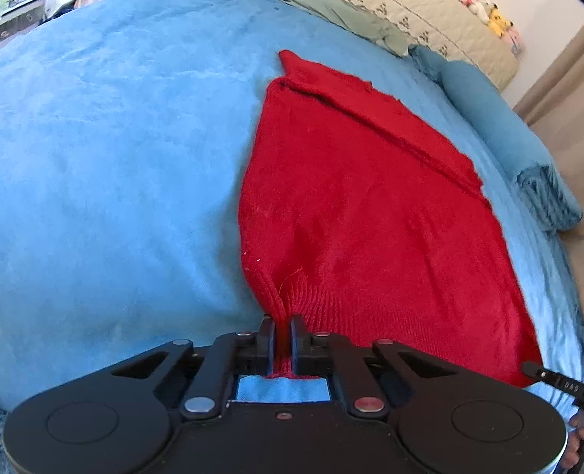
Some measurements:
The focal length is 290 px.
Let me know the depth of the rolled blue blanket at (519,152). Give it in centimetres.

Maybe 70.1 cm.

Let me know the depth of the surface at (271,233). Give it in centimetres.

Maybe 19.2 cm.

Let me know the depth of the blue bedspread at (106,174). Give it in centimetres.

Maybe 17.9 cm.

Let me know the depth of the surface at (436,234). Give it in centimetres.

Maybe 28.7 cm.

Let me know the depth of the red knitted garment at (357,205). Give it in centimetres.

Maybe 24.9 cm.

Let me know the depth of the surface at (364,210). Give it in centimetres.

Maybe 24.9 cm.

